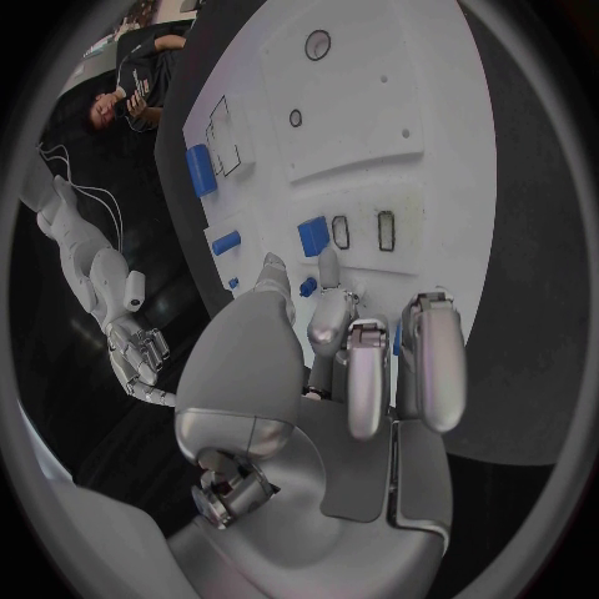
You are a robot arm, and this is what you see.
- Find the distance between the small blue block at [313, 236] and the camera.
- That's 12.3 centimeters.
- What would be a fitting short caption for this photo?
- Robot hand over a white board
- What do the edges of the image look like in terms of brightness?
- The edges are dark, with black corners around a rounded fisheye view.
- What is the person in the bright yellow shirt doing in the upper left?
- The person in the upper left is wearing a dark shirt, not a bright yellow one, and is holding something up in their hand.
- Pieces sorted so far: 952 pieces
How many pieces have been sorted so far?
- So far, 952 pieces have been sorted.
